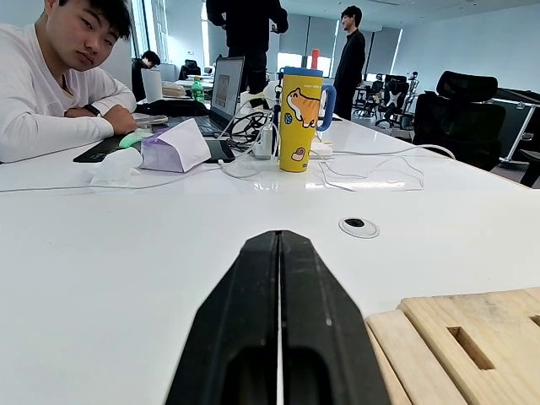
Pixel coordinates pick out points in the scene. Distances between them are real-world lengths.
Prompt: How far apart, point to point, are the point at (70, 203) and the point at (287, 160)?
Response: 16.2 inches

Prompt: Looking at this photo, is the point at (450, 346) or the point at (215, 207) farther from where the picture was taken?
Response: the point at (215, 207)

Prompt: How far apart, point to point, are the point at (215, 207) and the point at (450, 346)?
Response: 13.3 inches

